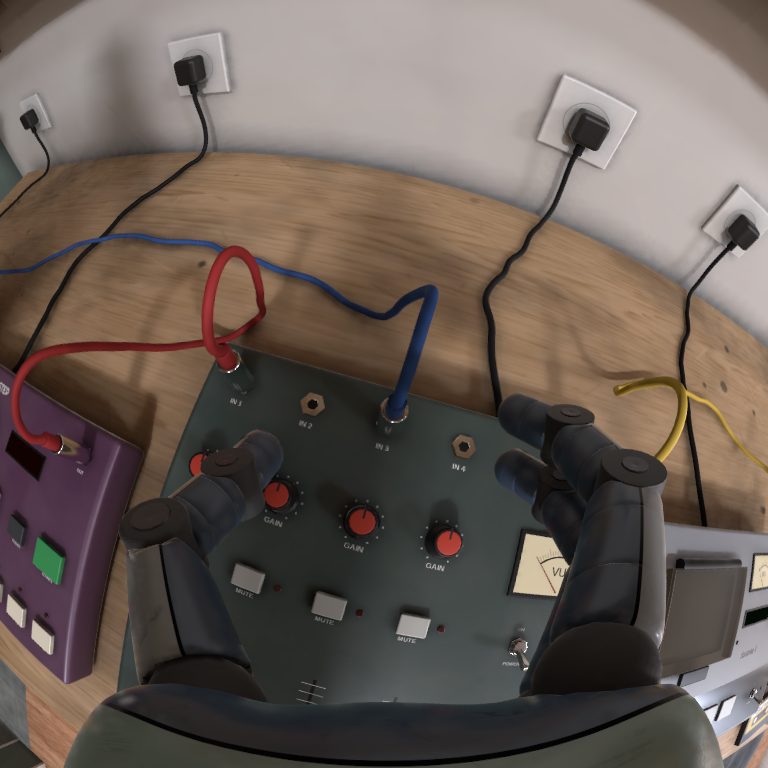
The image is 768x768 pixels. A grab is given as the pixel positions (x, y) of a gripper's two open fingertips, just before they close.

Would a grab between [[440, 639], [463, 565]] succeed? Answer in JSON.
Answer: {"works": false, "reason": "misses"}

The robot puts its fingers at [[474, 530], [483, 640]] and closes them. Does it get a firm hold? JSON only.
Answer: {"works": false, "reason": "misses"}

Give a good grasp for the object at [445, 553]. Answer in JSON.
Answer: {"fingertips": [[432, 578], [449, 505]]}

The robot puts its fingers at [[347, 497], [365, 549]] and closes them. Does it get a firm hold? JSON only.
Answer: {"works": true}

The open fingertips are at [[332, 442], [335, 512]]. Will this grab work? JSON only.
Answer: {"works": false, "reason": "finger_hits_object"}

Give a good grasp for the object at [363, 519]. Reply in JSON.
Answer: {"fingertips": [[358, 486], [365, 557]]}

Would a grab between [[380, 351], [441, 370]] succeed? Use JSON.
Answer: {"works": true}

